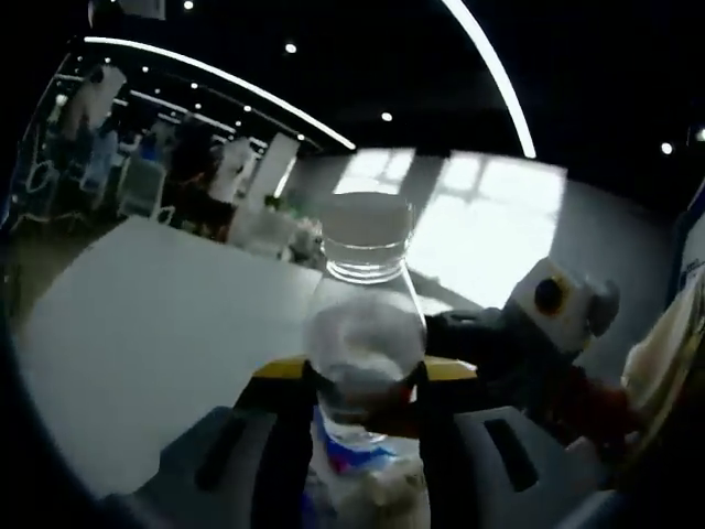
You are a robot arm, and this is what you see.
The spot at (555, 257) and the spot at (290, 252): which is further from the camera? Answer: The spot at (290, 252).
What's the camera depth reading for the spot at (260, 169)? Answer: 4.64 metres.
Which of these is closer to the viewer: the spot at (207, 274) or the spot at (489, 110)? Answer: The spot at (207, 274).
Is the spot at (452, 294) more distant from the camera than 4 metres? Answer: No.
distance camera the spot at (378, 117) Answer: 3.31 metres.
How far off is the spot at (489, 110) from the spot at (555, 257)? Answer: 2.00 metres.
